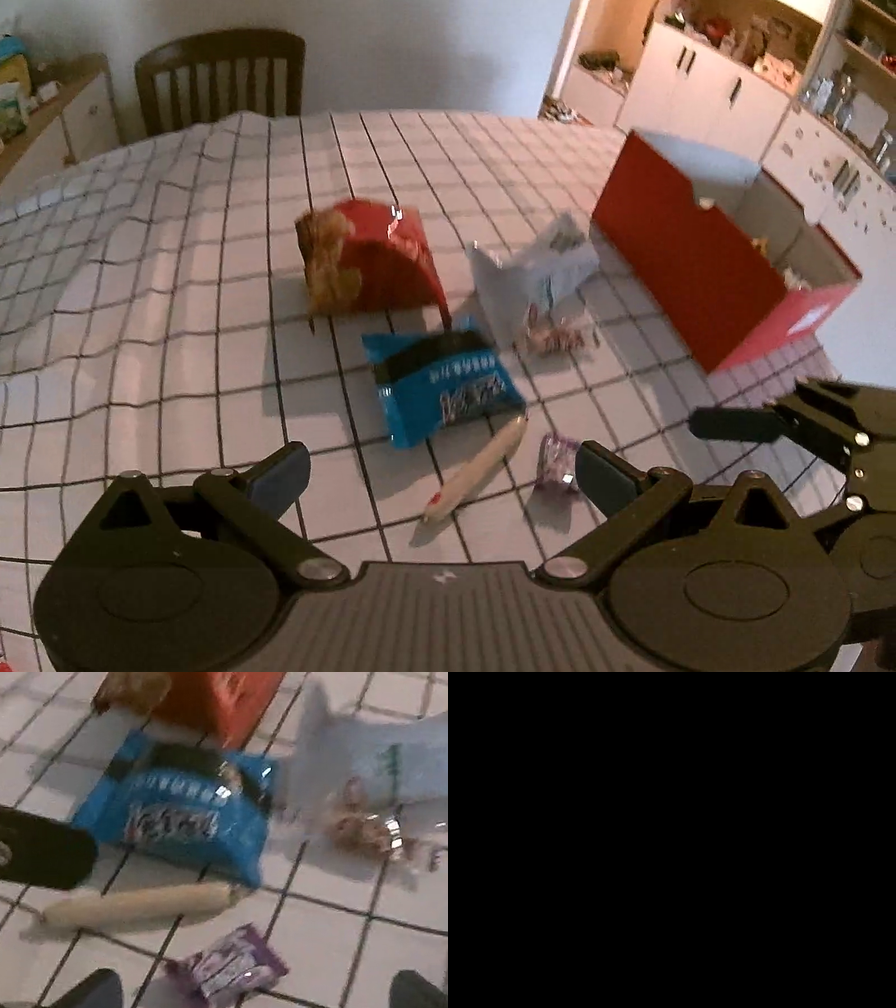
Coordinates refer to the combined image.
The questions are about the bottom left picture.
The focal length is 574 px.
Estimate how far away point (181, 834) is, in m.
0.243
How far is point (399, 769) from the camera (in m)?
0.265
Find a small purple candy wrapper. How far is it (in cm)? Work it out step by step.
Position in the image: (229, 968)
Edge pixels: (180, 994), (273, 949)
Apparent size = sqrt((273 - 180)^2 + (994 - 949)^2) = 103 px
Physical size: about 4.1 cm
Distance from the camera = focal length * physical size / apparent size = 574 * 4.1 / 103 = 22.8 cm
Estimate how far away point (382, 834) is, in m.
0.253
